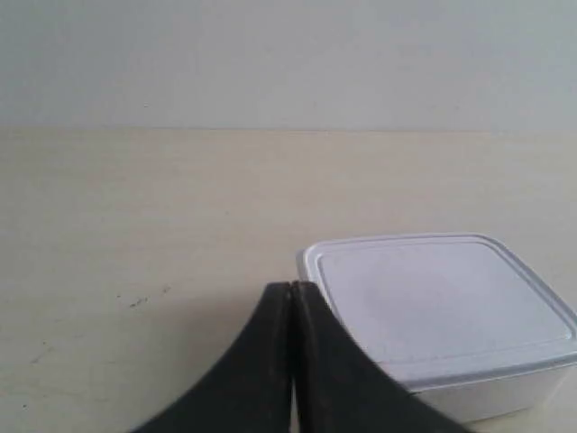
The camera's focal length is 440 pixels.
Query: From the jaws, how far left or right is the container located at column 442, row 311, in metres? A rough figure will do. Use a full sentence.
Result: The left-right offset of the container located at column 442, row 311 with respect to the end effector is 0.10 metres right.
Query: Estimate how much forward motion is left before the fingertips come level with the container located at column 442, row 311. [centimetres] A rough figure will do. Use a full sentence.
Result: Projected onto the approach axis, the distance from the fingertips to the container located at column 442, row 311 comes to 15 centimetres.
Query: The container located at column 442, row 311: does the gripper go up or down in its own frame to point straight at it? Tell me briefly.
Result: You'd move down.
